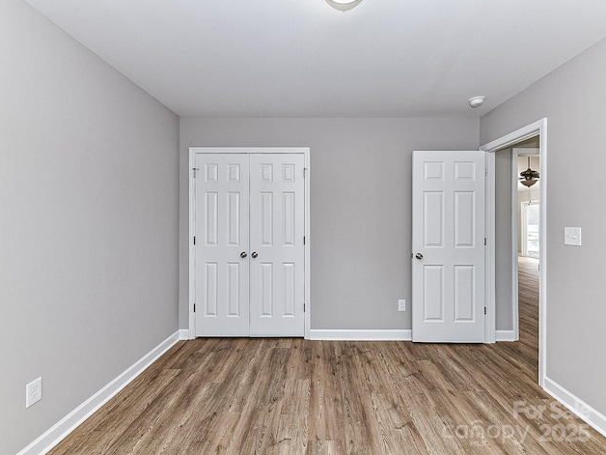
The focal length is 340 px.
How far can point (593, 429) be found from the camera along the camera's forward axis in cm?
217

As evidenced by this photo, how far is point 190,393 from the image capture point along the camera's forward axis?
8.63 ft

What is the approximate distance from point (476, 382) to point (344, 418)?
1.26m

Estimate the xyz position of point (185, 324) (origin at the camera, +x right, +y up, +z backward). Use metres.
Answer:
(-1.32, -1.09, -3.89)

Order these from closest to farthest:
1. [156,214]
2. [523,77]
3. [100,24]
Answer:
[100,24] → [523,77] → [156,214]

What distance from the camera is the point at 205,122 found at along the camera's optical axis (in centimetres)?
388

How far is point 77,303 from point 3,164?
0.97 meters

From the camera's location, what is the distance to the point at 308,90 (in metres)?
3.04

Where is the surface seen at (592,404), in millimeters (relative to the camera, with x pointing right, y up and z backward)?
(1886, -1148, -2238)

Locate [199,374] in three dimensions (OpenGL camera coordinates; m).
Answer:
(-0.89, -1.27, -2.98)

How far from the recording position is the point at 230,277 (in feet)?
12.7

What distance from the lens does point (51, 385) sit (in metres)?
2.02

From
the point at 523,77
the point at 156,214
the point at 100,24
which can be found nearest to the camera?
the point at 100,24

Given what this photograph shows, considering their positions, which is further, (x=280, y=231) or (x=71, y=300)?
(x=280, y=231)

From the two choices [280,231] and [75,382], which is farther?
[280,231]

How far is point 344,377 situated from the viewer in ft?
9.54

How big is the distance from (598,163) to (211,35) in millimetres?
2600

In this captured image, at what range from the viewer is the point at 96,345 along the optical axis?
244cm

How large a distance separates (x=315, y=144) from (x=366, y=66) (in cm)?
136

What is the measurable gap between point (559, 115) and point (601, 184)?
0.67 m

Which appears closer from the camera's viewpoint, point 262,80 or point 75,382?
point 75,382

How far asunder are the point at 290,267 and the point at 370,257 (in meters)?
0.90

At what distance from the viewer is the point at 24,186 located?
1812mm
